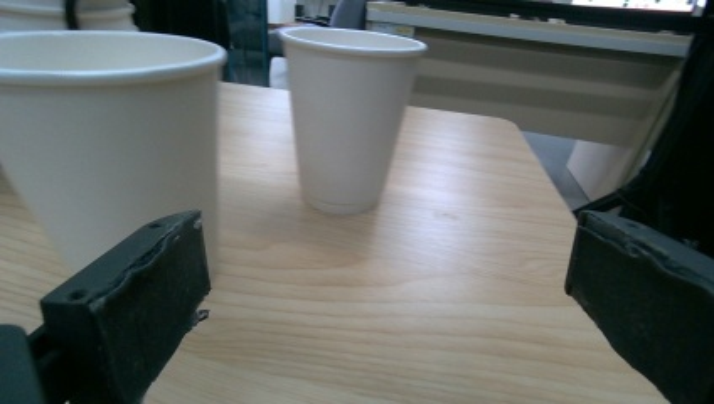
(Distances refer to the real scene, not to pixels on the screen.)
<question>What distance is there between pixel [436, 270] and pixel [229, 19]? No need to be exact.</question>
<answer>175 cm</answer>
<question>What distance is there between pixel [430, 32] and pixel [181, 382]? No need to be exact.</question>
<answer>157 cm</answer>
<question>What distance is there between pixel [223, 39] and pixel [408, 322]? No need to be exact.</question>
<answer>170 cm</answer>
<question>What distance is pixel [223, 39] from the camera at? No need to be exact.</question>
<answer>157 cm</answer>
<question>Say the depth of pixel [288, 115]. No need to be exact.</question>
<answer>43 cm</answer>
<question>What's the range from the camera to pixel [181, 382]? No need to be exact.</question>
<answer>14 cm</answer>
